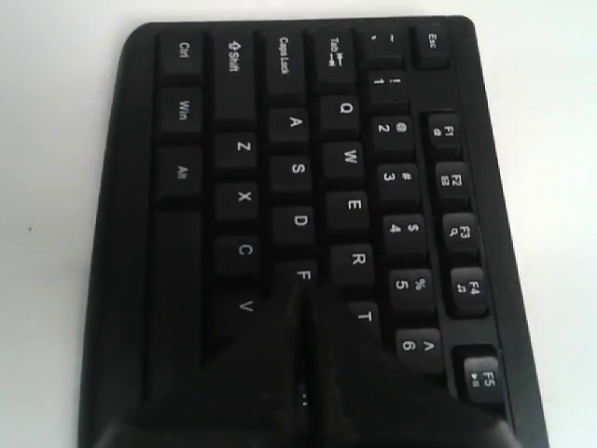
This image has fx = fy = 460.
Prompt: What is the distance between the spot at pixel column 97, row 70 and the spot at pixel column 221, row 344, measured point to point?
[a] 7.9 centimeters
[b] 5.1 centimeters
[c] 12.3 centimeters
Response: [c]

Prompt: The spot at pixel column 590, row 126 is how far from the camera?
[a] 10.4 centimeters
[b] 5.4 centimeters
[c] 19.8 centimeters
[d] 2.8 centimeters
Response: [c]

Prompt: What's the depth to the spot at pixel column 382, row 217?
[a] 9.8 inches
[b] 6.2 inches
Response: [b]

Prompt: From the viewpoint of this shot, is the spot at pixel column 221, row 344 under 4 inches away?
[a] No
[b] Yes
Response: [a]

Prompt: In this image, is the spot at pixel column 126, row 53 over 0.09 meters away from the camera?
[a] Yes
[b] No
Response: [a]

